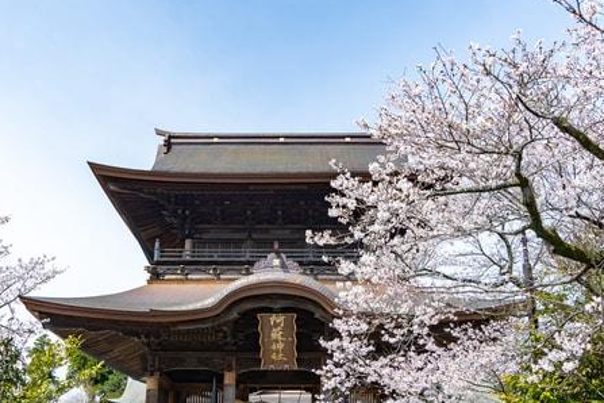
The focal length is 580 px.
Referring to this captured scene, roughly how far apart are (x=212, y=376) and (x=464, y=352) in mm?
6100

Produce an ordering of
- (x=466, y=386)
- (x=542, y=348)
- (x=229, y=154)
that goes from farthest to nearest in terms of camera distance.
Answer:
(x=229, y=154), (x=466, y=386), (x=542, y=348)

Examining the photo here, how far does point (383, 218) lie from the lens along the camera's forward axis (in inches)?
334

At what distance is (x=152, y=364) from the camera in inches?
522

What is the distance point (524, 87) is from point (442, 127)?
144cm

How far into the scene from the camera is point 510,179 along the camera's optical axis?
26.0ft

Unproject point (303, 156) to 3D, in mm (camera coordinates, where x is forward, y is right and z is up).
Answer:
(18494, 35, 1446)

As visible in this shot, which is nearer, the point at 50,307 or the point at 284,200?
the point at 50,307

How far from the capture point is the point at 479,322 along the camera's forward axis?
12.2m

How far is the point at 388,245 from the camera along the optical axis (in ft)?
29.1

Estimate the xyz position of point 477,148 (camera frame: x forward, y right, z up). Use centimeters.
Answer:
(669, 201, 61)

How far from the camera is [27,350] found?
806cm

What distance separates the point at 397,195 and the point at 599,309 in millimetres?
3229

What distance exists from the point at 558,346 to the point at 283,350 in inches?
258

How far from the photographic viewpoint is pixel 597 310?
699cm

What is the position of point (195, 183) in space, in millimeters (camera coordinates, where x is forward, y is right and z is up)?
(14299, -2671, 453)

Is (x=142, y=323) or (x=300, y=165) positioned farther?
(x=300, y=165)

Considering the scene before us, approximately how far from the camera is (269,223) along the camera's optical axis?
50.4 feet

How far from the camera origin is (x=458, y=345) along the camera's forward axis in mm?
12065

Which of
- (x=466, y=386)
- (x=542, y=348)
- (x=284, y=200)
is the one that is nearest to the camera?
(x=542, y=348)

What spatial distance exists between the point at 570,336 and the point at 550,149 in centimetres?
263

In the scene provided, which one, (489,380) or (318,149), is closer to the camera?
(489,380)

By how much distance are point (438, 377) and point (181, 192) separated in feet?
24.9
